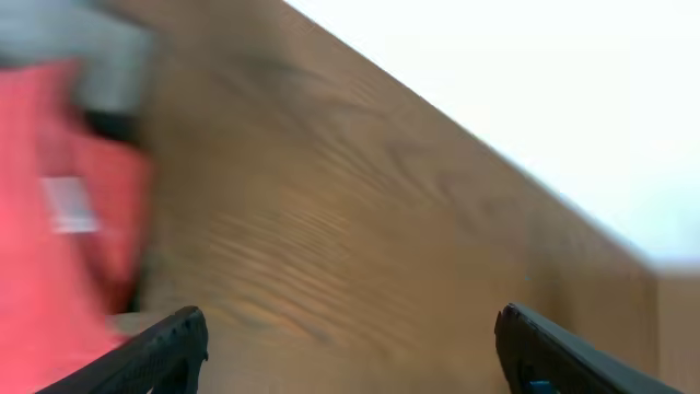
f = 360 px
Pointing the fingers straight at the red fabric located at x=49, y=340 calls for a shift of 163 mm left and 81 mm down.
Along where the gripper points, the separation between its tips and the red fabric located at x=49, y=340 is 65 mm.
